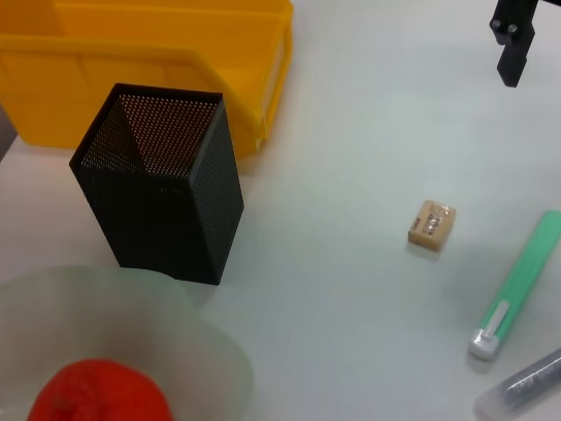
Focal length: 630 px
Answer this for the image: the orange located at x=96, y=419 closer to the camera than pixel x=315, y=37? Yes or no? Yes.
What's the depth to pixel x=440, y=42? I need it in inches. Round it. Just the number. 22
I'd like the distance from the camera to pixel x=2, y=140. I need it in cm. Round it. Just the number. 57
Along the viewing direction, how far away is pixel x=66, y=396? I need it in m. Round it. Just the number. 0.30
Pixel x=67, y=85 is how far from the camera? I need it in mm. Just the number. 448
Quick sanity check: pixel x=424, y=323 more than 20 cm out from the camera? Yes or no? Yes.
